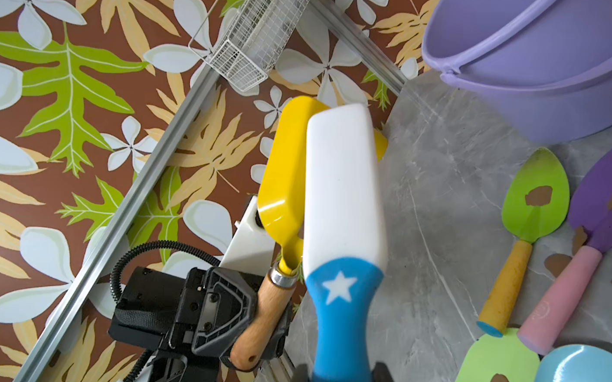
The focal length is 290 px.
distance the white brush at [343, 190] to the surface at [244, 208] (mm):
591
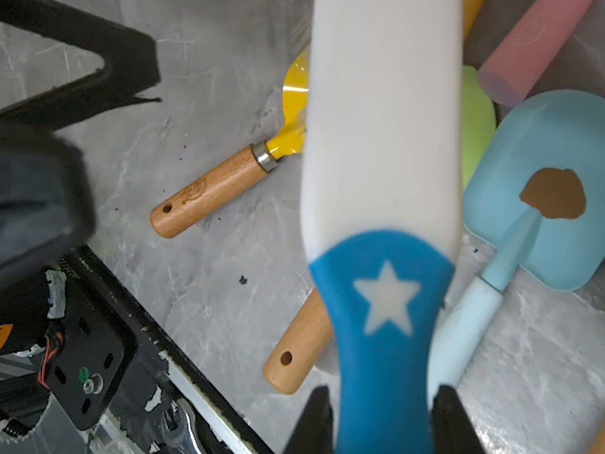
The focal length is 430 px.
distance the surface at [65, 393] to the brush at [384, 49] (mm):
373
